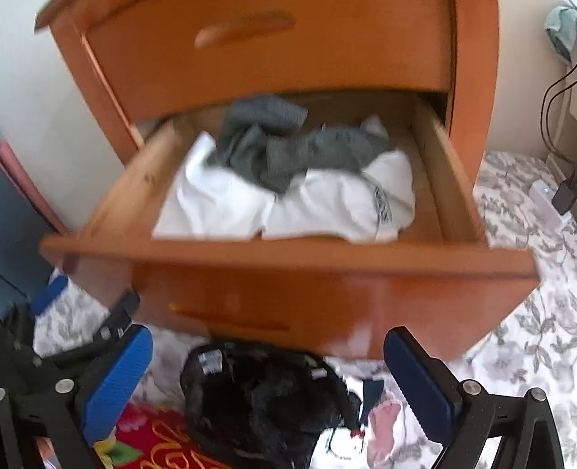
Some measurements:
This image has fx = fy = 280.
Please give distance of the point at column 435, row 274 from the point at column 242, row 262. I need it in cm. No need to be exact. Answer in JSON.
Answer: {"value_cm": 9}
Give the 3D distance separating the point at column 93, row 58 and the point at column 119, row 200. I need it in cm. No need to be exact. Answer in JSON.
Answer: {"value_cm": 19}
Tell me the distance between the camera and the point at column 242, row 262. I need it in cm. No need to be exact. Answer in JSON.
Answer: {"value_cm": 13}
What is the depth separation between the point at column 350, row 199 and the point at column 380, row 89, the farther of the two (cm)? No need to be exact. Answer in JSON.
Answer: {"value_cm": 8}
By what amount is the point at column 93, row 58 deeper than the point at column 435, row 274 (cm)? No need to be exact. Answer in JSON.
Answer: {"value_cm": 12}
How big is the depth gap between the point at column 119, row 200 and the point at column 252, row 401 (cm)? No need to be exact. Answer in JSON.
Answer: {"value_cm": 10}
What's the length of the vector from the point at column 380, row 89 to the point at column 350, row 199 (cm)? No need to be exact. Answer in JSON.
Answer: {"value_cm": 20}
